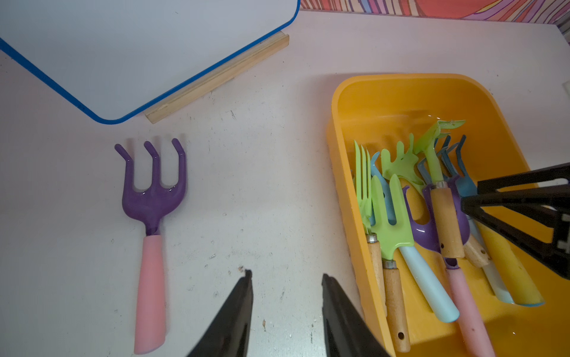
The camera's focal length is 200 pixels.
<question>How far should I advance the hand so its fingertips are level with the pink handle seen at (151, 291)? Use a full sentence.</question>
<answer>Ignoring sideways offset, the pink handle seen at (151, 291) is ahead of the fingertips along the tool axis by 7 centimetres.</answer>
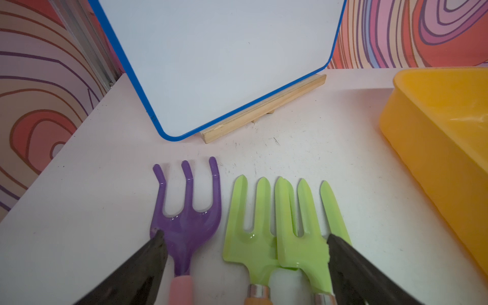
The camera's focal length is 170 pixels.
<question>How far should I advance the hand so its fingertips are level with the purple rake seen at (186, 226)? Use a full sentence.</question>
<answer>Ignoring sideways offset, the purple rake seen at (186, 226) is ahead of the fingertips along the tool axis by 6 centimetres.</answer>
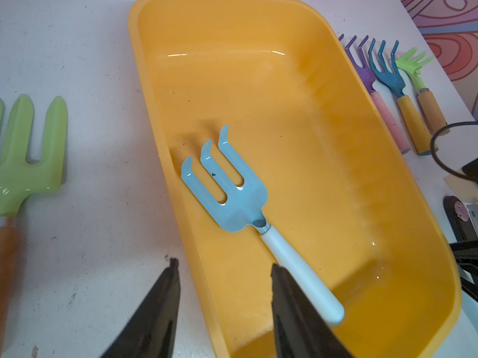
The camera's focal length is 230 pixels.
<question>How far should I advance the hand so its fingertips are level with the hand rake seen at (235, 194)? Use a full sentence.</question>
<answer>Ignoring sideways offset, the hand rake seen at (235, 194) is ahead of the fingertips along the tool axis by 13 centimetres.</answer>
